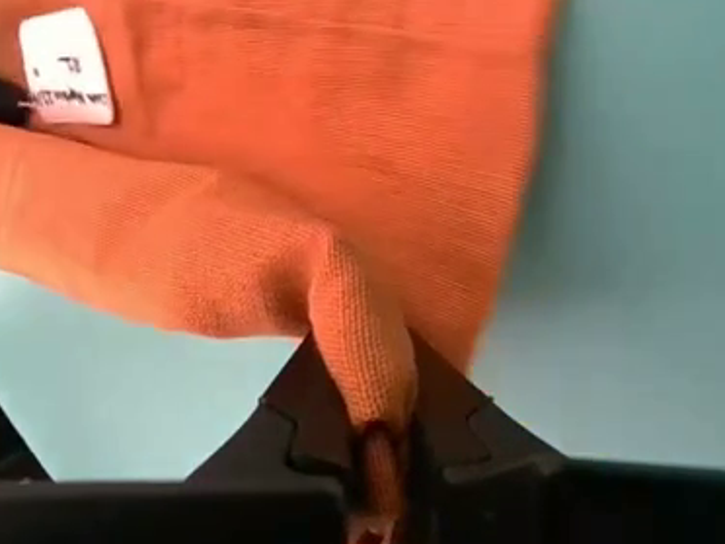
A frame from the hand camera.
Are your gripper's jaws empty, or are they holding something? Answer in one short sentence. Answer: They are holding a pinched fold of orange fabric.
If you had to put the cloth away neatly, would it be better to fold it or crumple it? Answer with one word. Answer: Fold
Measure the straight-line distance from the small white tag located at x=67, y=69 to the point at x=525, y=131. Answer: 15.4 centimeters
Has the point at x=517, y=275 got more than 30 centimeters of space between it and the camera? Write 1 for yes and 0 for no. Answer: 0
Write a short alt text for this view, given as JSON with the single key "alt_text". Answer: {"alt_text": "Dark gripper jaws pinching an orange cloth with a white tag over a pale blue-green surface"}
